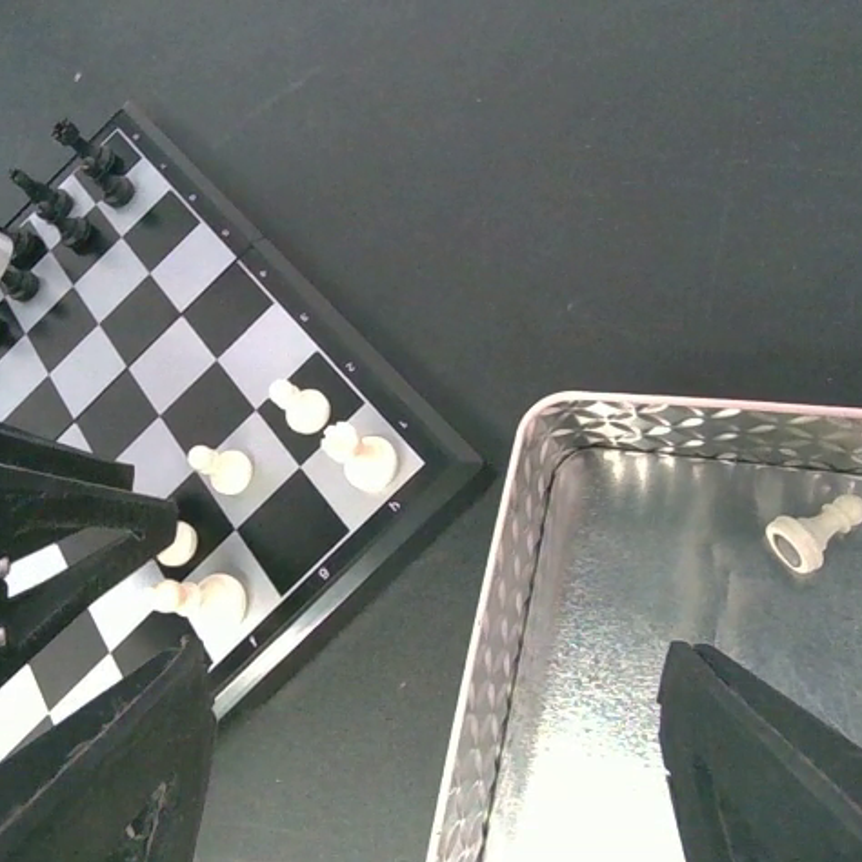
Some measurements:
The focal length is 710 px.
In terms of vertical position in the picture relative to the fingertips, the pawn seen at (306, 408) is further up.
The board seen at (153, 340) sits 23.8 cm from the gripper's fingertips.
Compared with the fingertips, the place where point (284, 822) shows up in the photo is lower.
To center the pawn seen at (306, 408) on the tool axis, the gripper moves 4.3 cm left and 2.6 cm down.
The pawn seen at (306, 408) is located 16.0 cm from the end effector's fingertips.
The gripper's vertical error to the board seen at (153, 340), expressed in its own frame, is 2.0 cm down.
